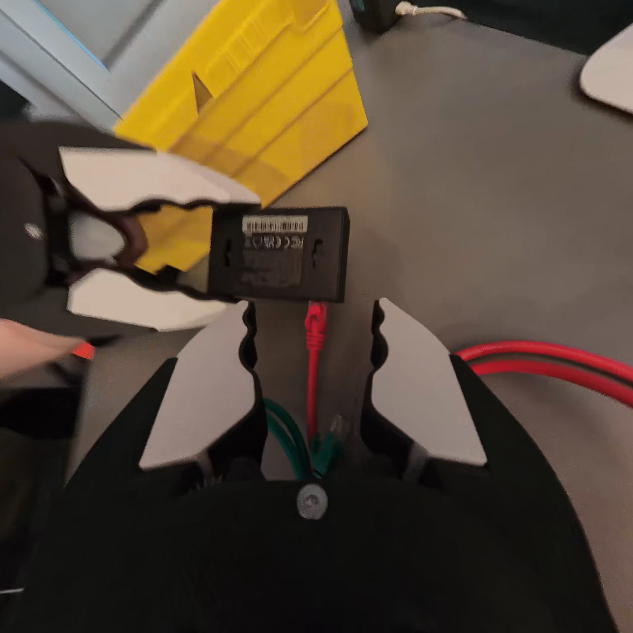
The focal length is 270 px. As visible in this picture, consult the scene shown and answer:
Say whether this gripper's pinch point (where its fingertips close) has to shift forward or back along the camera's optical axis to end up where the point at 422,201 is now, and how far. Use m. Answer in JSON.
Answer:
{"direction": "forward", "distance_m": 0.052}

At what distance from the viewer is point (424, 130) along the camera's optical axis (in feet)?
0.72

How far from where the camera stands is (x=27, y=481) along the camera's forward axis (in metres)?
0.34

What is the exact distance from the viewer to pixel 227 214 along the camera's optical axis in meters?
0.16

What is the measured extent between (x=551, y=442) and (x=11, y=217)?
0.867ft

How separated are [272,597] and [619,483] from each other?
14.5 cm

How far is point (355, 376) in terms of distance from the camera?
0.17 meters

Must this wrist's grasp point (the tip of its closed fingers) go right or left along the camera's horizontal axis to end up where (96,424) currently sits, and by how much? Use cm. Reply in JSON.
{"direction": "left", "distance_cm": 25.3}

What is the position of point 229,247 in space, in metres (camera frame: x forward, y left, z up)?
(0.162, 0.053, 0.042)

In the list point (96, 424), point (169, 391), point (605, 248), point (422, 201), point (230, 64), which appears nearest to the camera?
point (169, 391)

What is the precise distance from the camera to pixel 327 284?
5.74 inches

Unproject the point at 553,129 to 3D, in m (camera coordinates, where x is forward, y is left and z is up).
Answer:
(0.167, -0.149, 0.118)

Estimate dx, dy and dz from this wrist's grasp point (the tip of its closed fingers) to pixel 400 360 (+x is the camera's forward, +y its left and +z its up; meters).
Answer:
(-0.056, -0.030, -0.022)

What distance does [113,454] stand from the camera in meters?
0.06

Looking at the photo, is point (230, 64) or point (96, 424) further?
point (230, 64)

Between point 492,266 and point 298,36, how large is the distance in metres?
0.20

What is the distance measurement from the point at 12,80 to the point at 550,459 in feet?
9.93

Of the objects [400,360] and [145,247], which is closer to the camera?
[400,360]

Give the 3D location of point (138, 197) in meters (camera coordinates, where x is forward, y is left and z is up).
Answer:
(0.135, 0.091, 0.061)

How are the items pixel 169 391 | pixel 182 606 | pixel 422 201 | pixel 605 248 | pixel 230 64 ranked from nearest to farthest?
pixel 182 606
pixel 169 391
pixel 605 248
pixel 422 201
pixel 230 64

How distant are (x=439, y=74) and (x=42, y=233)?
12.35 inches

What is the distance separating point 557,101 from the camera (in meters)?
0.17

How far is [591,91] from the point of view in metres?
0.16

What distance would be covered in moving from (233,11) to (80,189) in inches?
12.90

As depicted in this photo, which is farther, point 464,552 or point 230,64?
point 230,64

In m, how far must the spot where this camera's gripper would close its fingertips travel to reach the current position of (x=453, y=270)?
0.09

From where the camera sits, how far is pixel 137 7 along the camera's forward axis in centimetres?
174.4
